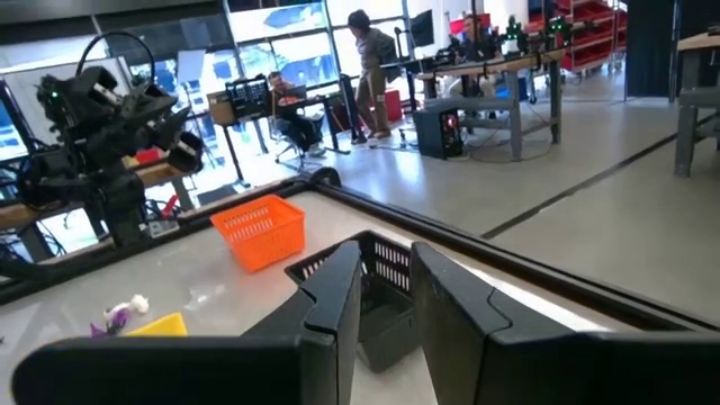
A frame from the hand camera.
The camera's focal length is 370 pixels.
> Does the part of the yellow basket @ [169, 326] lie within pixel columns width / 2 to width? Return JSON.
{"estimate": "no"}
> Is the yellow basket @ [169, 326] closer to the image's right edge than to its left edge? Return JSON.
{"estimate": "no"}
